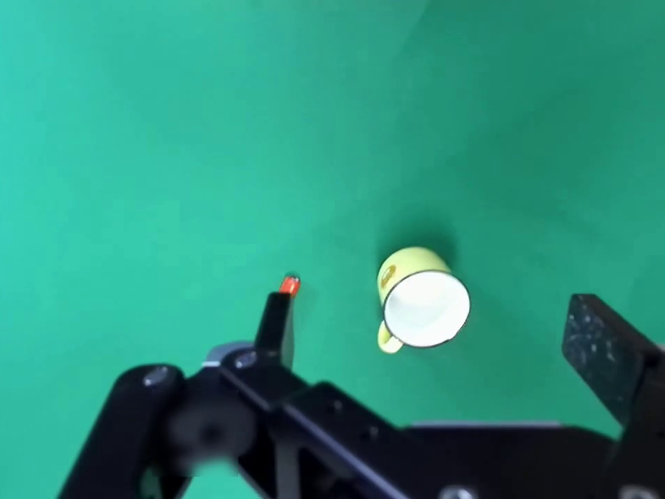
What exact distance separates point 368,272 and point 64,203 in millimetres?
356

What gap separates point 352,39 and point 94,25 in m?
0.256

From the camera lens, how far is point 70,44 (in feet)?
1.672

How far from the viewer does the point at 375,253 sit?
2.009 feet

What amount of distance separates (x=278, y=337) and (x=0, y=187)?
0.563 metres

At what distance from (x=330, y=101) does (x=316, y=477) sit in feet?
1.590

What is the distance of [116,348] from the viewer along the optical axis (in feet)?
2.111

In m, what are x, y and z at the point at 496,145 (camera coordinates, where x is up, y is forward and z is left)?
(0.116, 0.569, -0.184)

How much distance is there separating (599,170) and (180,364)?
1.854 ft

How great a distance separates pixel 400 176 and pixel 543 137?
16.5cm

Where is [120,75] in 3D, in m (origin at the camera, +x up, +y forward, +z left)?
(0.178, 0.523, 0.216)

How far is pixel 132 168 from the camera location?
1.832 feet

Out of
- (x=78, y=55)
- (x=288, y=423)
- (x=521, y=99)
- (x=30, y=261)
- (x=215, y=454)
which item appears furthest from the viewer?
(x=30, y=261)

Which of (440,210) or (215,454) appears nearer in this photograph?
(215,454)

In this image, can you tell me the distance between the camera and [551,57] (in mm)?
537

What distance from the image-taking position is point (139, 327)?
2.082 ft

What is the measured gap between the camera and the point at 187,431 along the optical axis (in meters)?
0.111

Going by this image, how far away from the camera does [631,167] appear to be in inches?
23.20

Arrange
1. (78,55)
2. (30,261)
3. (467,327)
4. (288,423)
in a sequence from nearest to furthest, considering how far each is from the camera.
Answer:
(288,423) < (78,55) < (30,261) < (467,327)

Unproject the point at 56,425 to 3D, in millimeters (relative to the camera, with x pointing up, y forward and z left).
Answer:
(-235, 681, 369)

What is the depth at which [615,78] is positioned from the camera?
55.0 cm

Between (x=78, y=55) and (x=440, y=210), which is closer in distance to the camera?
(x=78, y=55)

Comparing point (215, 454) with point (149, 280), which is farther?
point (149, 280)
